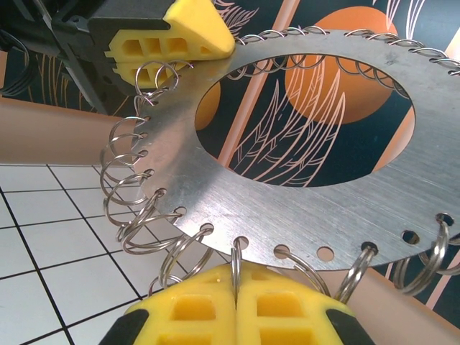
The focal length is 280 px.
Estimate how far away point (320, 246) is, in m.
0.078
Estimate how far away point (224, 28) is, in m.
0.149
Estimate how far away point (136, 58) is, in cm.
14.8
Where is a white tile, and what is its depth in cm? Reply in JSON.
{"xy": [87, 287], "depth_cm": 38.3}
